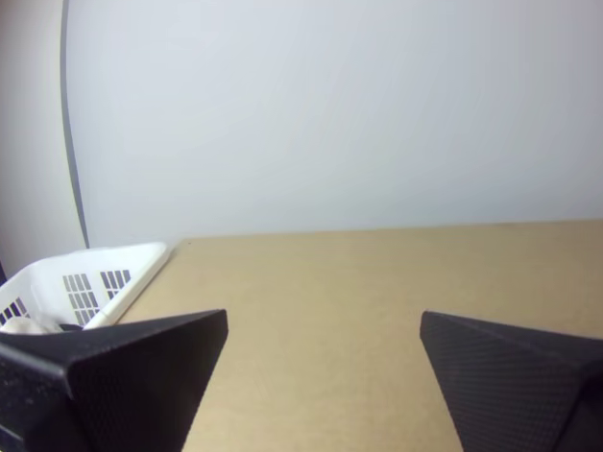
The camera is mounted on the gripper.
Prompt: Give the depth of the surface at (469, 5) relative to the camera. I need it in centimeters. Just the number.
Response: 50.4

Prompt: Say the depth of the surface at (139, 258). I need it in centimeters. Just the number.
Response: 53.0

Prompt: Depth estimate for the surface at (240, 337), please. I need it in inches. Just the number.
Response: 12.2

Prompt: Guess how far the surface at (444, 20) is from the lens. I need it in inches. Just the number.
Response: 20.6

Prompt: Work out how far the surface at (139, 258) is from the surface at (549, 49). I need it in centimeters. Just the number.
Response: 94.8

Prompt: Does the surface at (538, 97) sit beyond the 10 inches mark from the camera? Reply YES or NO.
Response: YES

